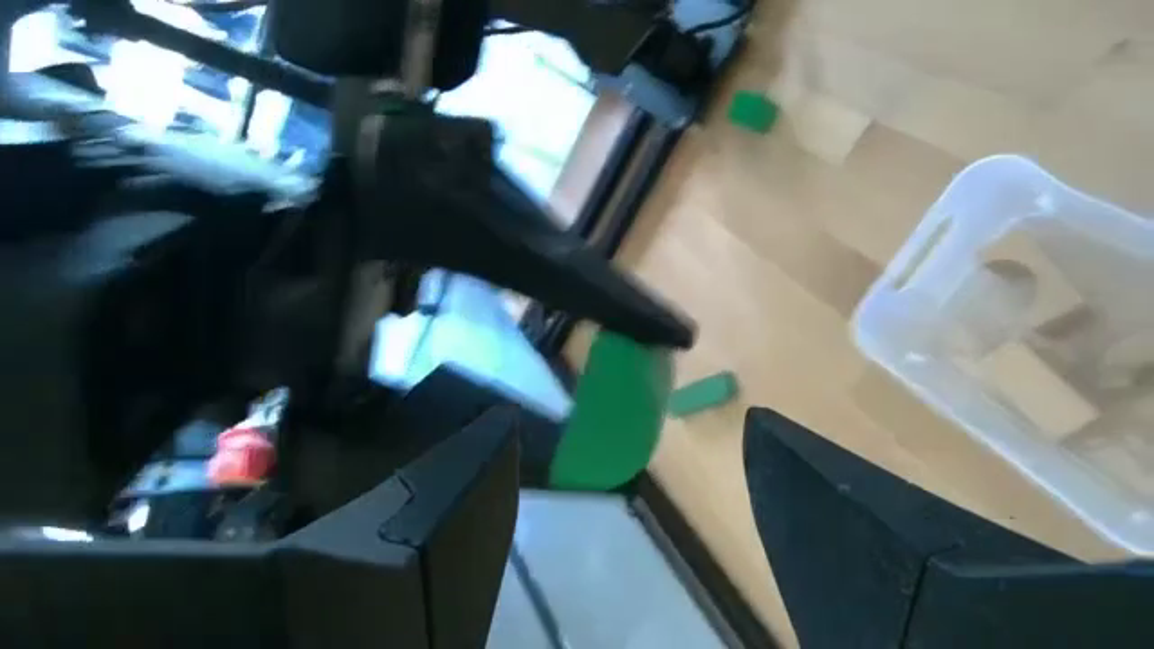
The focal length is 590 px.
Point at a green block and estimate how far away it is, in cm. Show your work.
Position in the image: (613, 415)
Edges: (592, 489), (638, 345)
Size in pixels = √((638 - 592)² + (489 - 345)²) = 151 px
True size ≈ 3.8 cm
Distance = focal length × true size / size in pixels = 590 × 3.8 / 151 = 14.8 cm
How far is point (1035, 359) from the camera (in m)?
0.36
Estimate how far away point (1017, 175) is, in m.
0.34
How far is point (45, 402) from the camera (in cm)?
9.8
